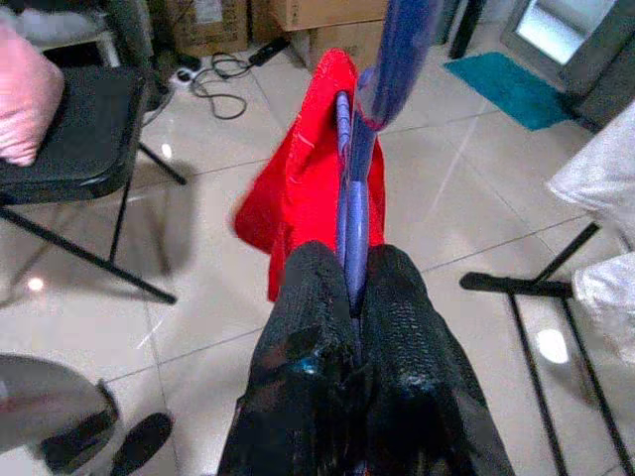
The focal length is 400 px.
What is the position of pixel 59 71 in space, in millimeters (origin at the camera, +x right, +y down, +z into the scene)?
(-509, -326, 802)

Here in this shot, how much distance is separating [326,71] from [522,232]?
1.225 metres

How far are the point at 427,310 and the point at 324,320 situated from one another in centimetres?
1.9

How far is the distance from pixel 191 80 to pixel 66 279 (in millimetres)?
866

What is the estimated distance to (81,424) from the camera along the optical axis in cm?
47.1

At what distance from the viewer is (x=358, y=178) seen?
0.091m

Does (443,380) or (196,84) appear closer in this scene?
(443,380)

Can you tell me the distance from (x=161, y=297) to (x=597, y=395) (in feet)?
3.298

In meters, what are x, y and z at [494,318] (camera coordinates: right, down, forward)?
(0.452, 0.211, 0.981)

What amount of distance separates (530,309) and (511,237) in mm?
257

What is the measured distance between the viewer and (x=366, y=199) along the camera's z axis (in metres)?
0.092

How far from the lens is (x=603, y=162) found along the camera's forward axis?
0.592 m

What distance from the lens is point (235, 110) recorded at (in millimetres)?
1414

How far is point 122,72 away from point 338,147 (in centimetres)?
94.5

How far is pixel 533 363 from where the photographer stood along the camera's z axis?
0.903 metres

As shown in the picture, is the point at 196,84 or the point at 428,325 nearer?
the point at 428,325

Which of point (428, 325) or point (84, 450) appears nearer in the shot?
point (428, 325)

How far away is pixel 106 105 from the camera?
0.823m

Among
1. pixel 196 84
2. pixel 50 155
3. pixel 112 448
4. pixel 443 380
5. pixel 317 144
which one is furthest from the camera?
pixel 196 84

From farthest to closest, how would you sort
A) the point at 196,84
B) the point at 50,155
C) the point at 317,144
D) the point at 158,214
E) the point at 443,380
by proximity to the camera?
the point at 196,84, the point at 158,214, the point at 50,155, the point at 317,144, the point at 443,380

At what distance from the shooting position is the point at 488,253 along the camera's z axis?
1116mm

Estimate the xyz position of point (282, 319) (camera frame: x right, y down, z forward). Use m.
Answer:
(-0.005, 0.015, 0.068)

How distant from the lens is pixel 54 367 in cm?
44.5
